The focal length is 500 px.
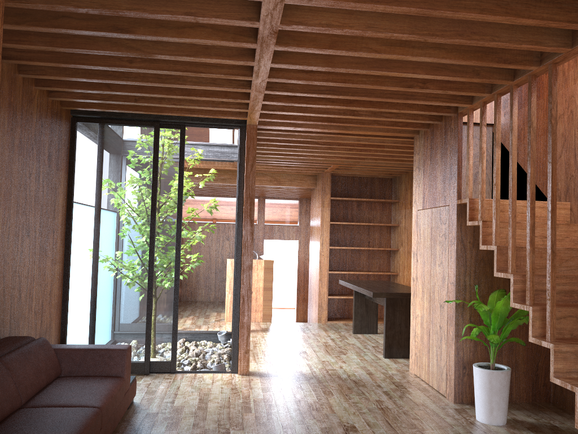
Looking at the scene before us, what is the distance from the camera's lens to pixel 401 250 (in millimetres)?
7720

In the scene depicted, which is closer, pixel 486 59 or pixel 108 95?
pixel 486 59

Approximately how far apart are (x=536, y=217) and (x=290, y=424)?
2386 millimetres

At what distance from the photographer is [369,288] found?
5.70 metres

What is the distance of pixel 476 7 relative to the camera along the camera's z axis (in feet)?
7.56

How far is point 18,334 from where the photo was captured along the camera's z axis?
138 inches

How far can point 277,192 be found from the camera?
370 inches

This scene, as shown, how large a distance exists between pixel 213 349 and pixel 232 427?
9.36ft

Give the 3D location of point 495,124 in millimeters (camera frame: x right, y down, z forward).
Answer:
(1383, -669, 3495)

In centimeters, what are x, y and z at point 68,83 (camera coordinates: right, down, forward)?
(-168, -100, 367)

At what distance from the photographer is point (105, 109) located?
4249 millimetres

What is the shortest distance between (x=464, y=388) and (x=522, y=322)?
2.78 feet

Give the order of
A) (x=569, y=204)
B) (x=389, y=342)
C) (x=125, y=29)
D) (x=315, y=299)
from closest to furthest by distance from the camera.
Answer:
(x=125, y=29), (x=569, y=204), (x=389, y=342), (x=315, y=299)

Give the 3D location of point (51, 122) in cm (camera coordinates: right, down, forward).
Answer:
(-196, -78, 398)

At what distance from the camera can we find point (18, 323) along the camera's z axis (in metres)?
3.51

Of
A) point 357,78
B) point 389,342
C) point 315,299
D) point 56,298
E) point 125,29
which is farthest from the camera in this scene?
point 315,299

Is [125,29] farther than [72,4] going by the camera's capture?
Yes

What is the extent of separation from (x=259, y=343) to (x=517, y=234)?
3.39 meters

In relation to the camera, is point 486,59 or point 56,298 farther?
point 56,298

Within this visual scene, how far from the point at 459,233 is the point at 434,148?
35.0 inches

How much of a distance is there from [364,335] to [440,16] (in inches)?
196

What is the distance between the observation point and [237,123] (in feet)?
15.2

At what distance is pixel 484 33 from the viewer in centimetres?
261
